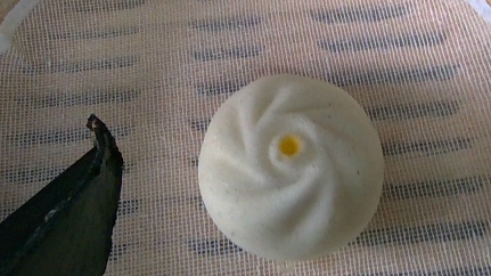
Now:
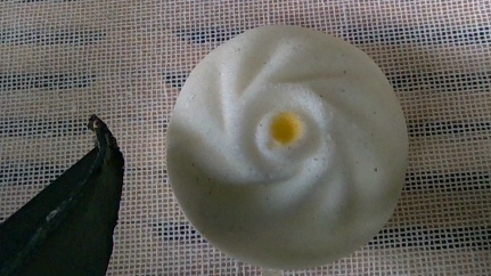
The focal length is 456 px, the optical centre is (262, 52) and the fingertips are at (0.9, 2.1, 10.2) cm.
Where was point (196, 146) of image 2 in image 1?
[224, 166]
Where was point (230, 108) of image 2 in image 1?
[248, 135]
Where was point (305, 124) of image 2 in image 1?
[304, 141]
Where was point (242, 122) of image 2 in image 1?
[258, 143]
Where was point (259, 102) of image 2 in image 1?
[269, 128]
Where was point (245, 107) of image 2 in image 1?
[259, 133]
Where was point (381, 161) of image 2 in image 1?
[361, 166]
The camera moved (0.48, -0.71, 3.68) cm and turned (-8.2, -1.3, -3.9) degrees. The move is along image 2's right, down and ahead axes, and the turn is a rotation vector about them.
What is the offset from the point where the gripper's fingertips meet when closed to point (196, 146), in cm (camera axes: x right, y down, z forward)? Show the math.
Same point in image 1: (224, 166)
Lens distortion: small
With the camera's turn undone = (224, 166) rotated by (8.2, 1.3, 3.9) degrees = (230, 96)
Parallax in y = 96 - 146 = -50 px
Pixels from centre = 96 - 52 = 44 px
Depth = (focal length · move down - pixels from centre · move ahead) / parallax = (456 · (-0.71) - 44 · 3.68) / (-50) = (-323.76 - 161.92) / (-50) = -485.68 / (-50) = 9.7 cm
Right of the camera = (x - centre x) · depth / focal length = (196 - 262) · 9.7 / 456 = -1.4 cm
Down from the camera = (y - centre y) · depth / focal length = (146 - 52) · 9.7 / 456 = 2.0 cm
Offset = (right, down, depth) - fingertips = (-1.4, 2.0, 9.7) - (0.9, 2.1, 10.2) = (-2.3, -0.1, -0.5) cm
Between the fingers? maybe
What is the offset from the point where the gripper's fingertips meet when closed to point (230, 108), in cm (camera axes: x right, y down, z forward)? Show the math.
Same point in image 1: (248, 135)
Lens distortion: small
With the camera's turn undone = (248, 135) rotated by (8.2, 1.3, 3.9) degrees = (255, 68)
Parallax in y = 68 - 108 = -40 px
Pixels from centre = 68 - 52 = 16 px
Depth = (focal length · move down - pixels from centre · move ahead) / parallax = (456 · (-0.71) - 16 · 3.68) / (-40) = (-323.76 - 58.88) / (-40) = -382.64 / (-40) = 9.6 cm
Right of the camera = (x - centre x) · depth / focal length = (230 - 262) · 9.6 / 456 = -0.7 cm
Down from the camera = (y - centre y) · depth / focal length = (108 - 52) · 9.6 / 456 = 1.2 cm
Offset = (right, down, depth) - fingertips = (-0.7, 1.2, 9.6) - (0.9, 2.1, 10.2) = (-1.6, -0.9, -0.6) cm
Between the fingers? maybe
